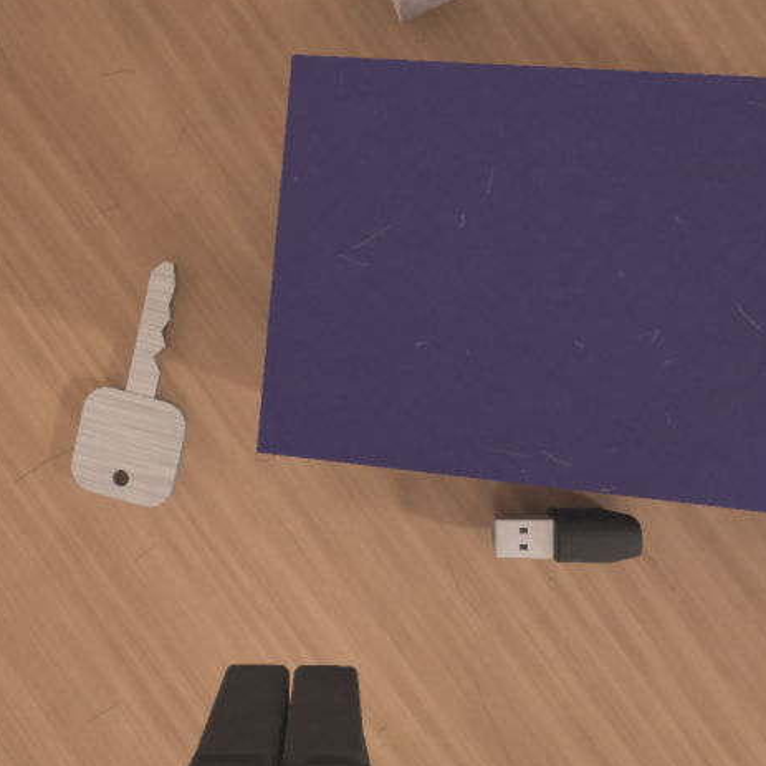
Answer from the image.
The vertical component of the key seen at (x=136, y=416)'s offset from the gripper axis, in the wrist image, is 49 mm up.
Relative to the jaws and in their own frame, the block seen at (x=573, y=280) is 39 mm to the right, 70 mm up and 14 mm back.
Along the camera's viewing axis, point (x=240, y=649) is 153 mm out.
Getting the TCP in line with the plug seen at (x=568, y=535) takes 55 mm to the right and 26 mm up.
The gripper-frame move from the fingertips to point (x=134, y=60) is 39 mm to the left, 132 mm up and 47 mm forward.
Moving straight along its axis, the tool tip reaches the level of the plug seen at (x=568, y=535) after 30 mm.
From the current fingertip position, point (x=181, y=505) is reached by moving 30 mm to the left, 28 mm up and 53 mm forward.
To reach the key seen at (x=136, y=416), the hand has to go left.
